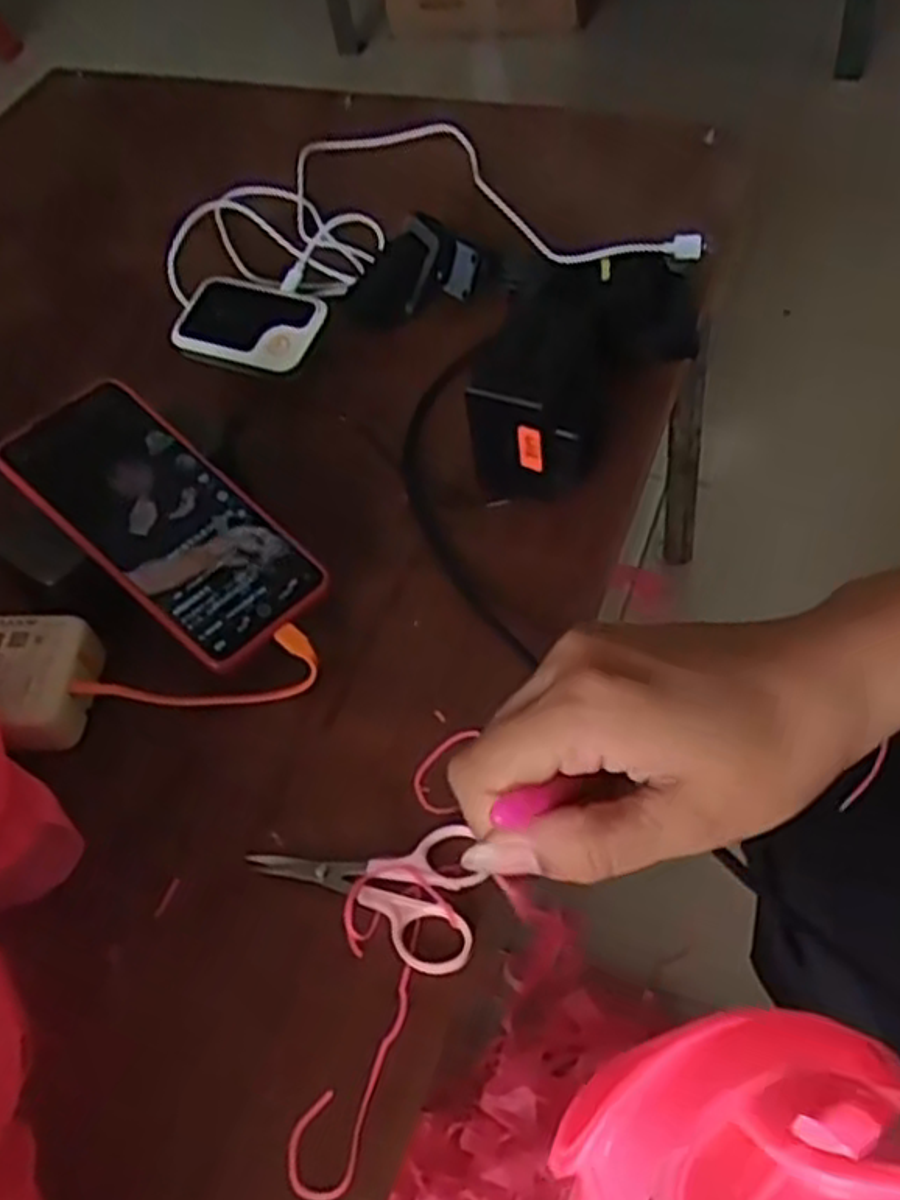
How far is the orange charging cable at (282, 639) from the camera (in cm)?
49.7
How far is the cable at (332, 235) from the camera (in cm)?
67.3
